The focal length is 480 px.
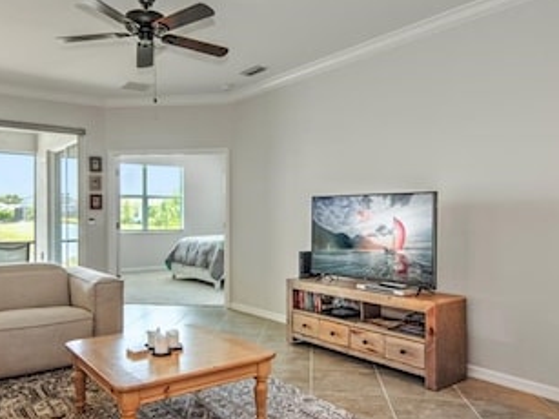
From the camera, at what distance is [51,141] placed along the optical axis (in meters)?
5.60

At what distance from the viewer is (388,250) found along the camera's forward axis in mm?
3665

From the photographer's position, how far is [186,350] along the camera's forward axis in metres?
2.69

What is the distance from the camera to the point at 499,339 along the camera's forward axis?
3444 millimetres

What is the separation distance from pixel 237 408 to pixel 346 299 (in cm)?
148

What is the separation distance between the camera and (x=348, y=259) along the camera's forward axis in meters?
3.96

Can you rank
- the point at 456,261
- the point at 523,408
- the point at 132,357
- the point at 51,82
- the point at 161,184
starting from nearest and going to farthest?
1. the point at 132,357
2. the point at 523,408
3. the point at 456,261
4. the point at 51,82
5. the point at 161,184

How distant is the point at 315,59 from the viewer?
454 cm

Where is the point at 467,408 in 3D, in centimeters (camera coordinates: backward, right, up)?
(-303, 110, -120)

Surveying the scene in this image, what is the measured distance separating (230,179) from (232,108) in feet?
2.85

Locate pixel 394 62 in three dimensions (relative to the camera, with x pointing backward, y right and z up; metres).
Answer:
(-4.06, 0.92, 1.22)

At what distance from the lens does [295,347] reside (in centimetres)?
425

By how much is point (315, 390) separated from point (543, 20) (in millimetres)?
2797

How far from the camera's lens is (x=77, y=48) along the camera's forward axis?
389cm

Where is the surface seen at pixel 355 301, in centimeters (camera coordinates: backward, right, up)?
(-397, 59, -75)

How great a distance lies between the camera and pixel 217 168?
377 inches

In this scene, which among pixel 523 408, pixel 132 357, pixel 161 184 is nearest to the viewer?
pixel 132 357

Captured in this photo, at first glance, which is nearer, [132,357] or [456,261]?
[132,357]

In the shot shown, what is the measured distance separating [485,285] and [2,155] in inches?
196

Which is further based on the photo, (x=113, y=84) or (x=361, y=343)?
(x=113, y=84)

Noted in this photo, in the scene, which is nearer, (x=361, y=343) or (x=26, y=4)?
(x=26, y=4)

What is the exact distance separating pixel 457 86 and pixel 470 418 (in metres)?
2.24

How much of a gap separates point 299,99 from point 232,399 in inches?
122
